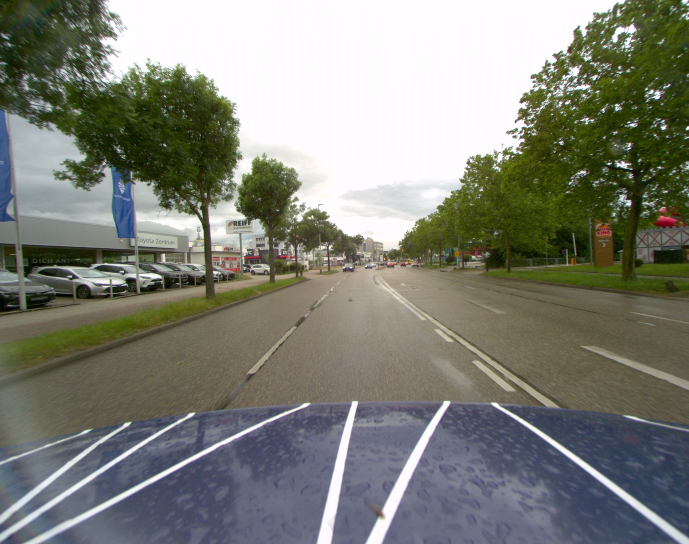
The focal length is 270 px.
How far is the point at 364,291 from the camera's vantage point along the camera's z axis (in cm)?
1542

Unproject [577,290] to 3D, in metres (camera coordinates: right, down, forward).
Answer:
(11.63, 0.92, 13.12)

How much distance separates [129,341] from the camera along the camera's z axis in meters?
6.23

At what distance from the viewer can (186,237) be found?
26.2 meters

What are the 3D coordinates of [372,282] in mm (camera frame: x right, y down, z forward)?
(2294, 856, 21833)

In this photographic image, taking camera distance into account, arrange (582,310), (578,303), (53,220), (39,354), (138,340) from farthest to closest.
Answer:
(53,220)
(578,303)
(582,310)
(138,340)
(39,354)

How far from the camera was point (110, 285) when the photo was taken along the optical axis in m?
13.3

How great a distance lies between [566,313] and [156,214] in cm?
1441

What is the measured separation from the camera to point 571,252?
3396 cm

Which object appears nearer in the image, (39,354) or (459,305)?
(39,354)

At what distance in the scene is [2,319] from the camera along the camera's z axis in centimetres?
929

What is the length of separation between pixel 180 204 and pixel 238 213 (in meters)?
7.09

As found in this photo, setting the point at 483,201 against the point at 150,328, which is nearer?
the point at 150,328

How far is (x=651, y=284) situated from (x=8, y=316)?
2569cm

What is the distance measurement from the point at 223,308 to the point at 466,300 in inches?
372

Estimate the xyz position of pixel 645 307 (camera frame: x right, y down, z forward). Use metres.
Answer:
(9.81, 1.14, 8.47)

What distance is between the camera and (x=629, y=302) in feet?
30.4

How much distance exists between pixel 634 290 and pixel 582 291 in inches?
77.3

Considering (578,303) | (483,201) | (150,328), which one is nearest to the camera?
(150,328)

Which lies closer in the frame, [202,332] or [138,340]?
[138,340]

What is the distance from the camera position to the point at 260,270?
1628 inches

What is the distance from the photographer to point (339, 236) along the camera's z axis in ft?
155

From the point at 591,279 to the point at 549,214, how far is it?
8.79 m
